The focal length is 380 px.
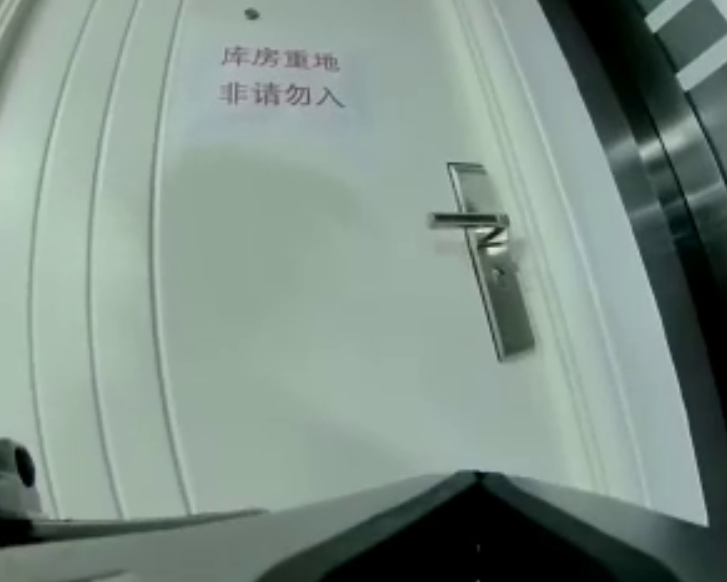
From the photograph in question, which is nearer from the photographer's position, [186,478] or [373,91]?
[186,478]

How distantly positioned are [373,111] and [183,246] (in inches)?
13.66

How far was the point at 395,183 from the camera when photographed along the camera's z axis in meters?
0.56

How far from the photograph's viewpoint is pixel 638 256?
60.2cm

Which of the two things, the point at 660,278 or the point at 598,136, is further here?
the point at 598,136

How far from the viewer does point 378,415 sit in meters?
0.47

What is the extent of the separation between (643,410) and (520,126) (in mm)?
557

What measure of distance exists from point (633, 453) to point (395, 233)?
510mm

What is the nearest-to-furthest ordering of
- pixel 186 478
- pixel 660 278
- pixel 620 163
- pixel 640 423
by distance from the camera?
pixel 186 478 → pixel 640 423 → pixel 660 278 → pixel 620 163

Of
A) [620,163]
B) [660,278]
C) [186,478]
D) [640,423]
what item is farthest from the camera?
[620,163]

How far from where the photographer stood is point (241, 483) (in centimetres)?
42.0

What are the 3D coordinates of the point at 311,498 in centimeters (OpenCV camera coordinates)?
(-7.2, 23.9, 42.8)

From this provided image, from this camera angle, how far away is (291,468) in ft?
1.43

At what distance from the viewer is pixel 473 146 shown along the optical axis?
2.036 feet

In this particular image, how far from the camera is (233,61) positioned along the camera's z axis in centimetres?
55.7

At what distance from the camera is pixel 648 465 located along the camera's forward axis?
1.534ft

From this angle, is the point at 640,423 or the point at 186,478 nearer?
the point at 186,478

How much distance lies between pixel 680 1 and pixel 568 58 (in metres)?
0.30

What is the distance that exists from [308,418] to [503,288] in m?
0.33

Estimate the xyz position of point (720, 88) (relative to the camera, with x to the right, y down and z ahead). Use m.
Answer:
(0.673, -0.425, 0.467)

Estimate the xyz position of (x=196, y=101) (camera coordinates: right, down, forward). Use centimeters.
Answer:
(-25.4, -26.5, 52.8)

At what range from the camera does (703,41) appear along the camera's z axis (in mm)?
478

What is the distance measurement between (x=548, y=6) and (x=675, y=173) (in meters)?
0.57
